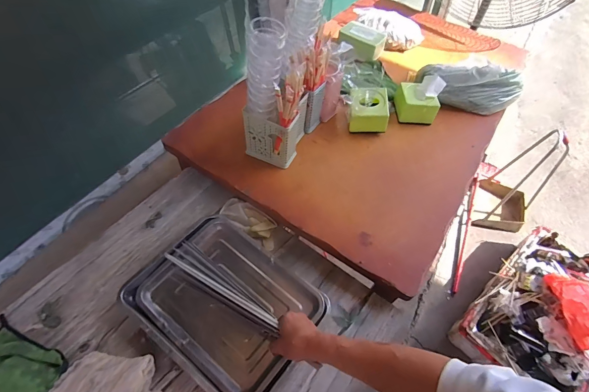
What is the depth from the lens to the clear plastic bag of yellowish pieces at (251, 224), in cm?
80.0
